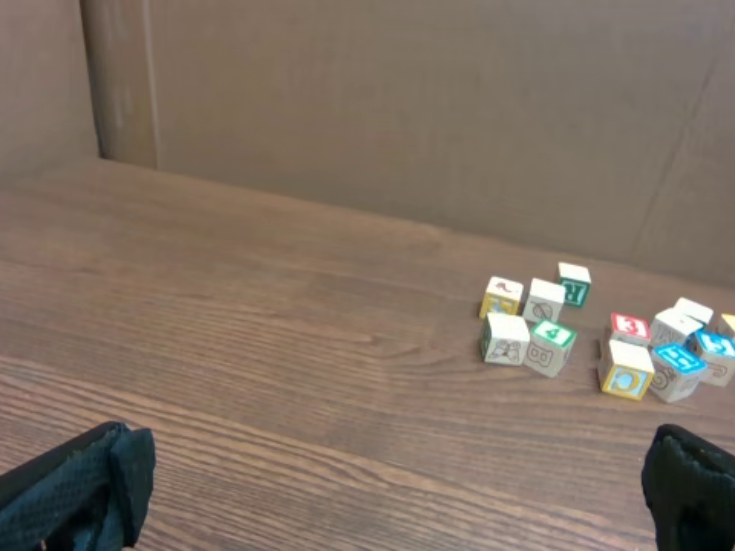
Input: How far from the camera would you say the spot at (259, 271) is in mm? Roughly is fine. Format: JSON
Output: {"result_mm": 484}
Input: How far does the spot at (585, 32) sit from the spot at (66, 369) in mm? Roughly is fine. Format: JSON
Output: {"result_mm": 557}
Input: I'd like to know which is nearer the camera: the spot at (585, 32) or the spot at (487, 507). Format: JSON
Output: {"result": "spot at (487, 507)"}
